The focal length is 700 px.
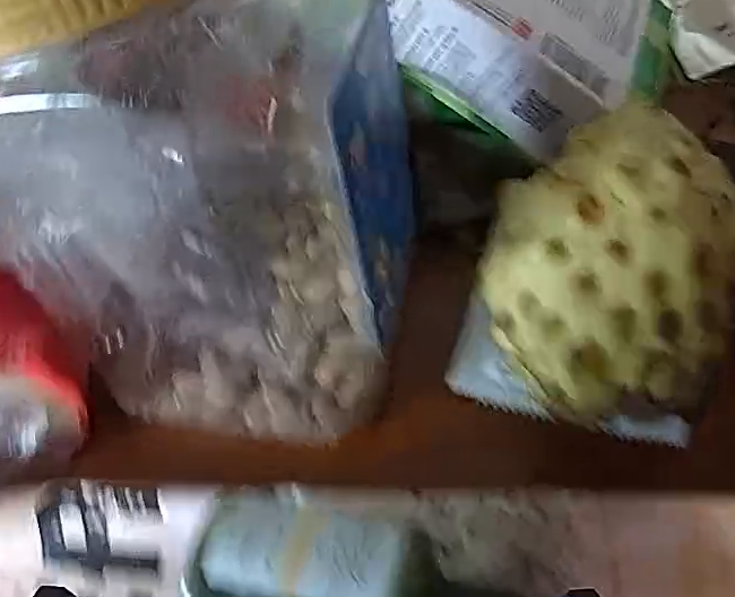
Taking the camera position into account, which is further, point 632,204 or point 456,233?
point 456,233

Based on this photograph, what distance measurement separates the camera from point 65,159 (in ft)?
0.425

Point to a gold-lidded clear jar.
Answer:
(172, 149)

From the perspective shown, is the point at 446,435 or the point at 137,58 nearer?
the point at 137,58

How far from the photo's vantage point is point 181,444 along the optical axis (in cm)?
19.3

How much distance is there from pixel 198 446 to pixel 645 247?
0.430ft

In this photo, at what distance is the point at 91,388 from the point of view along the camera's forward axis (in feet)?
0.673

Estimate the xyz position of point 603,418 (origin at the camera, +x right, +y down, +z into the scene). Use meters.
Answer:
(0.063, 0.030, 0.175)

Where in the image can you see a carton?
(511, 11)

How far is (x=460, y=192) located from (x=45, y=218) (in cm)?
12.2

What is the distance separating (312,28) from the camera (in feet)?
0.418

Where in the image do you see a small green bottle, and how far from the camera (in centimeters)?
[310,596], 12.8 centimeters

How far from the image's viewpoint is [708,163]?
167mm

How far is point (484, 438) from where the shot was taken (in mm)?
186

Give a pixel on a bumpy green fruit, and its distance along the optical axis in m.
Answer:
[619,262], 0.152 m

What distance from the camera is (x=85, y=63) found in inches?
4.49

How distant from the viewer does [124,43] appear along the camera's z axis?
0.369 ft

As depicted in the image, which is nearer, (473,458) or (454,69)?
(473,458)

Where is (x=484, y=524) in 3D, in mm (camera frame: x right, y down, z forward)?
(30, 55, 165)

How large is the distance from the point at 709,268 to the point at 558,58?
8.7cm

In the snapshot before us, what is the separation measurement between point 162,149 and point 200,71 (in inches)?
0.69

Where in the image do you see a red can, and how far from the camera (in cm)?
[9,363], 17.4 cm
